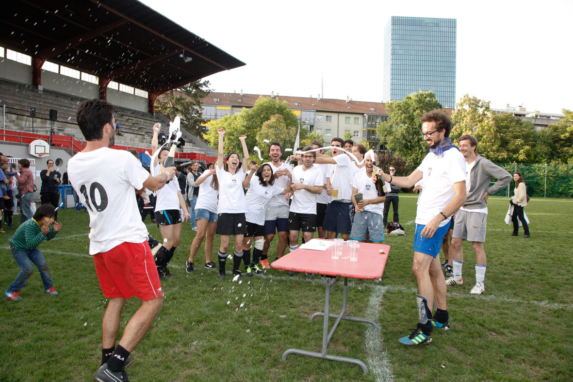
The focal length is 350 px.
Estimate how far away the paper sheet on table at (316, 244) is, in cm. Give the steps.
Endpoints: (302, 244), (330, 246)
Actual span ≈ 31.7 cm
Span in the image = √((330 − 302)² + (246 − 244)²) = 28 px
Depth = focal length × actual span ÷ span in the image = 350 × 31.7 ÷ 28 = 396.2 cm
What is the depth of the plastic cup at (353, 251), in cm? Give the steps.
Endpoints: (355, 240), (352, 261)
Actual span ≈ 21.0 cm
Span in the image = √((355 − 352)² + (261 − 240)²) = 21 px
Depth = focal length × actual span ÷ span in the image = 350 × 21.0 ÷ 21 = 350.0 cm
